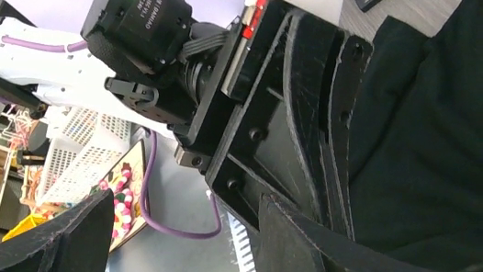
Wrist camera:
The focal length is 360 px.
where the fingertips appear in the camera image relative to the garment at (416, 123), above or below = below
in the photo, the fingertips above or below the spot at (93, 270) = above
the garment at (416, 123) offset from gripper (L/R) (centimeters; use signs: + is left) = -22.3
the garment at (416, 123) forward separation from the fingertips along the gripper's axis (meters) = 0.167
